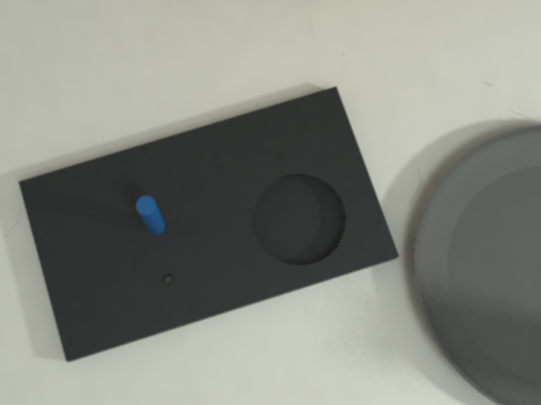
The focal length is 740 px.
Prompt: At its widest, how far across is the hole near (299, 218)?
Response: roughly 0.044 m

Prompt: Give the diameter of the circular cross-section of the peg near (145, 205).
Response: roughly 0.008 m

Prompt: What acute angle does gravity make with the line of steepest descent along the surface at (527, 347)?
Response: roughly 90°

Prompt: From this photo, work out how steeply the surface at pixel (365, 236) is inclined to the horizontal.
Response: roughly 0°

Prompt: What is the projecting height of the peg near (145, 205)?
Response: roughly 0.042 m

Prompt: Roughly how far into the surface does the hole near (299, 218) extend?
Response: roughly 0.007 m

